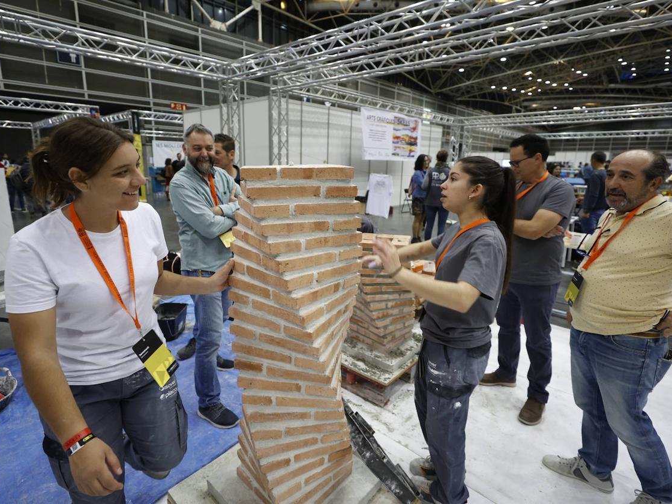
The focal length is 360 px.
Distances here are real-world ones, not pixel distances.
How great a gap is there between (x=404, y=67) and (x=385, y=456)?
838 cm

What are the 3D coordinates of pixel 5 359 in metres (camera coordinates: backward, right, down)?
(-3.46, -3.24, 1.05)

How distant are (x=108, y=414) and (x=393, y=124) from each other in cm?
1197

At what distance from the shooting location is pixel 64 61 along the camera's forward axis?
12.0 m

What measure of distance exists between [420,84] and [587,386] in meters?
22.5

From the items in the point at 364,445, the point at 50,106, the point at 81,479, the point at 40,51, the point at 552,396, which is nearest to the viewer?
the point at 81,479

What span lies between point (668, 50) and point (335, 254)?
19.8 metres

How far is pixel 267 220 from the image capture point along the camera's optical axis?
56.2 inches

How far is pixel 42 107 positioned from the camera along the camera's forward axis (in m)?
13.5

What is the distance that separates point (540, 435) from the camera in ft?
8.80

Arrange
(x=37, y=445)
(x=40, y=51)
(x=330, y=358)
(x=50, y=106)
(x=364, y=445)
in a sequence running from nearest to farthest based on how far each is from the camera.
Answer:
(x=330, y=358), (x=364, y=445), (x=37, y=445), (x=40, y=51), (x=50, y=106)

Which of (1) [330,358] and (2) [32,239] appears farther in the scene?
(1) [330,358]

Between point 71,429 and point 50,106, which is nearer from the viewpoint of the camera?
point 71,429

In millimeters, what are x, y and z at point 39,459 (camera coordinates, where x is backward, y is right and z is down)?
(-2336, -1962, 1373)

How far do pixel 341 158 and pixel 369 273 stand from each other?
9832mm

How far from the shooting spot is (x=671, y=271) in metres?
1.73

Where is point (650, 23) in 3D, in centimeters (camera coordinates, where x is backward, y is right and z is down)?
(-592, 520, -378)

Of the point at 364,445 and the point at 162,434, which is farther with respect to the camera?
the point at 364,445

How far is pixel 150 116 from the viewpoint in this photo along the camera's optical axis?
14571 mm

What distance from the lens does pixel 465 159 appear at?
1.71 m

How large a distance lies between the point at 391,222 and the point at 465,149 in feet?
28.9

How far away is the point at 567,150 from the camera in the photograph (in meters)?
32.3

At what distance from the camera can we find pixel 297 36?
17.2 metres
